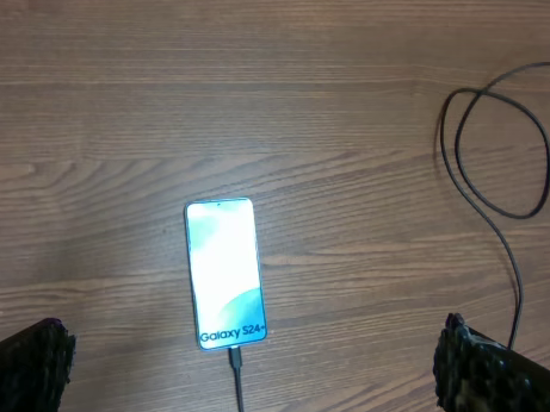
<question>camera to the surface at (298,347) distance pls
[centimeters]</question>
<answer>~44.1 cm</answer>
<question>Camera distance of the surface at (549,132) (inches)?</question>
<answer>~24.2 in</answer>
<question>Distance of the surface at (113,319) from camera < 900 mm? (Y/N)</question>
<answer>Y</answer>
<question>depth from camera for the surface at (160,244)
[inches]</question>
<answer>~16.3 in</answer>
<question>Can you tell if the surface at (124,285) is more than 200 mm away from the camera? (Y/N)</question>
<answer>Y</answer>
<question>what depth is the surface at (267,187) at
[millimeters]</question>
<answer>~461 mm</answer>
